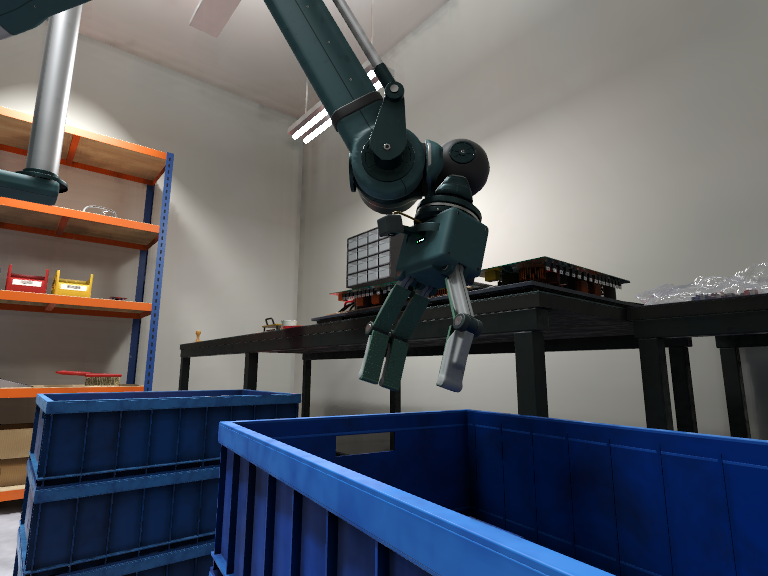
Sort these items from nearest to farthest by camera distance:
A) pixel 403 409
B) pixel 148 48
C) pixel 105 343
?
1. pixel 403 409
2. pixel 105 343
3. pixel 148 48

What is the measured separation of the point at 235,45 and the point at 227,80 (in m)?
0.39

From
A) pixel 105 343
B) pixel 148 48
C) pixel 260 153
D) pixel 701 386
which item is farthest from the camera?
pixel 260 153

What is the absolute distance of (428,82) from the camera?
254.2 centimetres

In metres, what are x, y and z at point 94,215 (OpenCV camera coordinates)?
(-1.444, -0.362, 2.269)

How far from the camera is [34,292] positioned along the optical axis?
2.12 metres

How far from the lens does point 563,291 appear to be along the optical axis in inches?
33.62

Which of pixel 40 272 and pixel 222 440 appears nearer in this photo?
pixel 222 440

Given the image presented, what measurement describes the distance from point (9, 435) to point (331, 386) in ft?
5.28

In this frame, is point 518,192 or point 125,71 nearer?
point 518,192

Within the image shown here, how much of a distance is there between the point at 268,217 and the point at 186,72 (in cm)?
109.9

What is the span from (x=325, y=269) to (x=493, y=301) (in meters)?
2.39

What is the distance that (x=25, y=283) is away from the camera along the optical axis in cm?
209.8

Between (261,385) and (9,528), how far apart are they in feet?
5.08

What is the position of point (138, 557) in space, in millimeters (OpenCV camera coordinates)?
(-549, 602, 1016)

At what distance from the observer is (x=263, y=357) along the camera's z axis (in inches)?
125.91

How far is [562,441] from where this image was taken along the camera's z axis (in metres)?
0.62

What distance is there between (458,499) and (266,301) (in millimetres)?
2718

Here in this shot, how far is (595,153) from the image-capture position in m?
1.73

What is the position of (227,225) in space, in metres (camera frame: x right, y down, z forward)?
(-1.089, -0.435, 3.165)

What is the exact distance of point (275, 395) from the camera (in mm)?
1273

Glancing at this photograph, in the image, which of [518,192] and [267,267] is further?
[267,267]

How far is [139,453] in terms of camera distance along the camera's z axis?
1053mm
